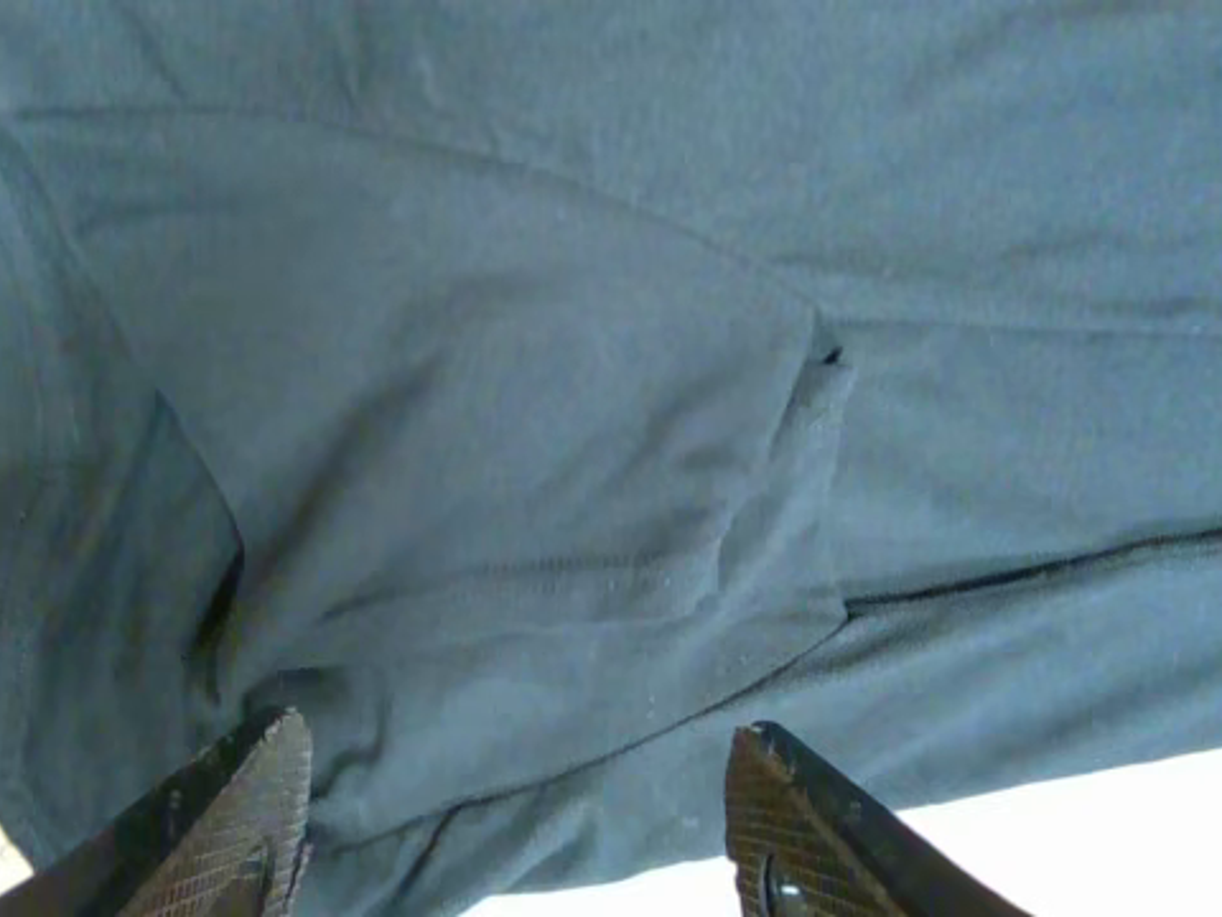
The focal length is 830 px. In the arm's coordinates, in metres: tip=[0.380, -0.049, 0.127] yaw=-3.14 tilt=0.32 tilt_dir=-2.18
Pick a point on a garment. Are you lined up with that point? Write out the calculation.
Garment: pixel (627, 378)
Where the gripper would land: (428, 489)
Error right in the picture ≈ 0.055 m
Error up in the picture ≈ 0.030 m
Picture right, in the arm's axes = (cos(yaw), sin(yaw)) = (cos(-3.14), sin(-3.14)) = (-1.000, -0.002)
Picture up, in the arm's axes = (-sin(yaw), cos(yaw)) = (0.002, -1.000)
Move = error right × picture right + error up × picture up = 0.055 × (-1.000, -0.002) + 0.030 × (0.002, -1.000) = (-0.055, -0.030) m
New position = tip + move = (0.380, -0.049) + (-0.055, -0.030) = (0.325, -0.079) m
Distance to move = √((-0.055)² + (-0.030)²) = 0.063 m
Lined up (within 0.02 m)? 0.063 ≥ 0.02, so no
